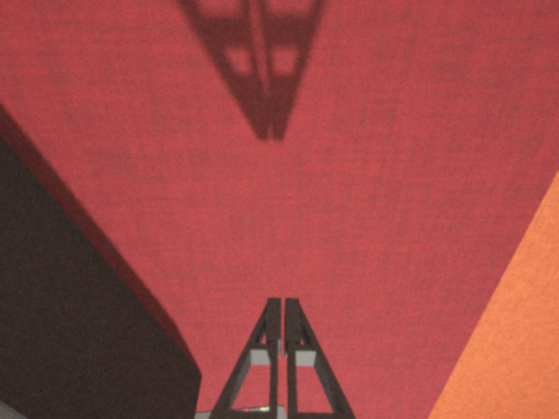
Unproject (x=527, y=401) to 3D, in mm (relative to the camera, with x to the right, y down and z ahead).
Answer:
(1345, 1046, 1853)

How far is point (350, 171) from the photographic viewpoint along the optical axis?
0.153 meters

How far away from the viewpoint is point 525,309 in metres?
1.408

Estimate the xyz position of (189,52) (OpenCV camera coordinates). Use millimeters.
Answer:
(-33, -57, 124)

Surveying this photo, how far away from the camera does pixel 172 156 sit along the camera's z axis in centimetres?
14.8

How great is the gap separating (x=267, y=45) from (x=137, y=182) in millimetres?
83

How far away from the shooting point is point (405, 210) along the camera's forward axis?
0.166 meters

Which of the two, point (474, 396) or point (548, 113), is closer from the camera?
point (548, 113)

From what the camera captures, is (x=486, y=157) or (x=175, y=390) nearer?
(x=486, y=157)

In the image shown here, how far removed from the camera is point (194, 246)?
177mm

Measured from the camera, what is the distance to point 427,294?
200mm

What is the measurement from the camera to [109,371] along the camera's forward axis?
0.164m

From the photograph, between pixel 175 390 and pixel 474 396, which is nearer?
pixel 175 390

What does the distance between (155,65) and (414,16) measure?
0.094 metres

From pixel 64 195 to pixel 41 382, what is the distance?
0.079 m

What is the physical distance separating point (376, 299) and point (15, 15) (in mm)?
209

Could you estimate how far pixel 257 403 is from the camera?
0.272 metres
